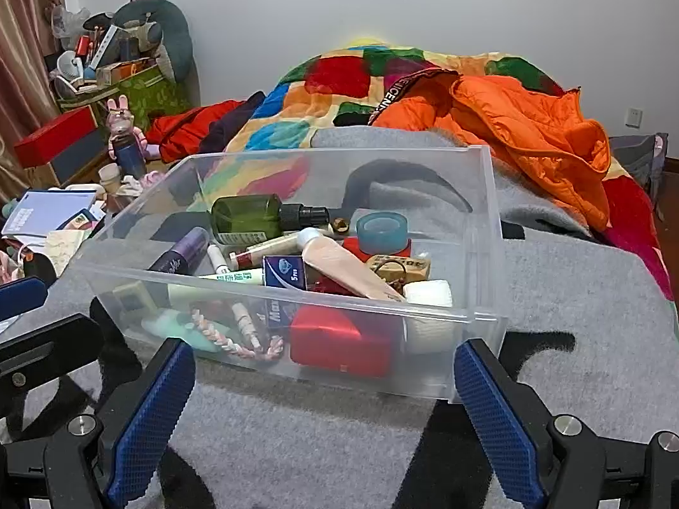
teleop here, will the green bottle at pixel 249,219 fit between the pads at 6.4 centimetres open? Yes
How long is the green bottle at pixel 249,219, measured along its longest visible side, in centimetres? In real life, the green bottle at pixel 249,219 is about 9.7 centimetres long.
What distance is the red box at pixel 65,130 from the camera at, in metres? From the lens, the red box at pixel 65,130 is about 1.065 metres away.
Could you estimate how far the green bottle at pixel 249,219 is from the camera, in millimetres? The green bottle at pixel 249,219 has a depth from the camera of 310 millimetres.
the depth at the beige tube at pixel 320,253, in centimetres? In this image, the depth of the beige tube at pixel 320,253 is roughly 26.6 centimetres.
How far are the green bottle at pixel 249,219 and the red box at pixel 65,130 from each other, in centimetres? Measured in 3D, the distance from the green bottle at pixel 249,219 to the red box at pixel 65,130 is 115.0 centimetres.
